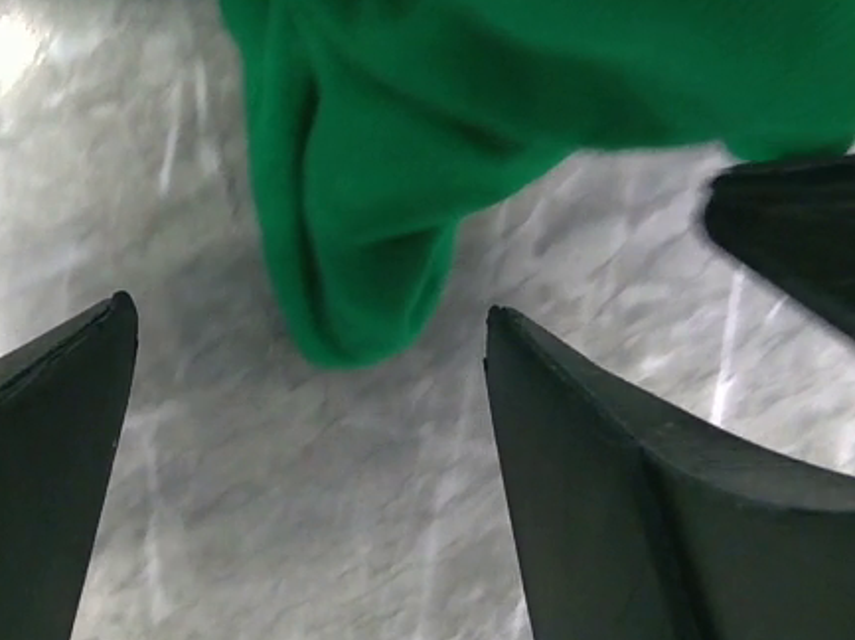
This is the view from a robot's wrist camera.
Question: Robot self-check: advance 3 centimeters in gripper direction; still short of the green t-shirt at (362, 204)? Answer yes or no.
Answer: no

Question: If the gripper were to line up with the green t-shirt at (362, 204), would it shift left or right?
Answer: right

